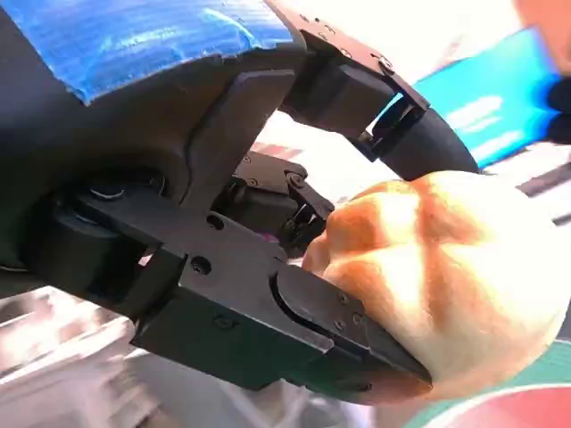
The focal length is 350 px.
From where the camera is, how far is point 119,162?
0.061 m

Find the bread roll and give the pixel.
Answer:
[455,294]
